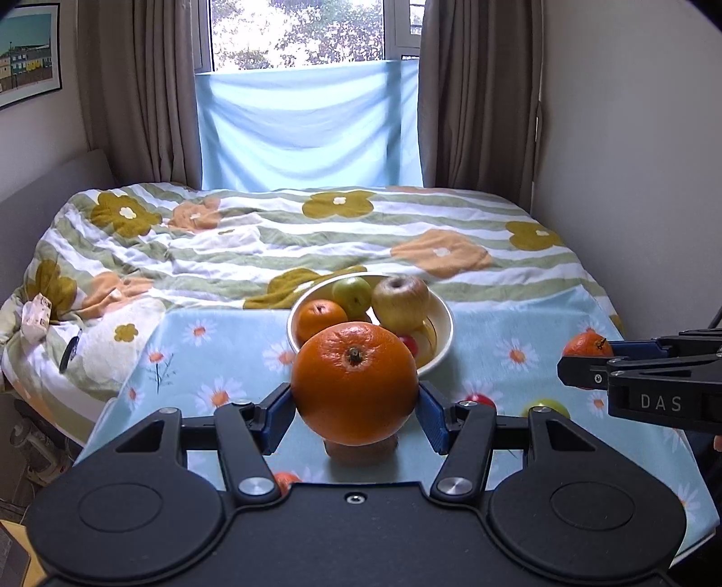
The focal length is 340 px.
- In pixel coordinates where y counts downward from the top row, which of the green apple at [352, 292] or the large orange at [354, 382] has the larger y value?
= the large orange
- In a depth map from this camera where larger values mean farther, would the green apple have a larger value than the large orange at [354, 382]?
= yes
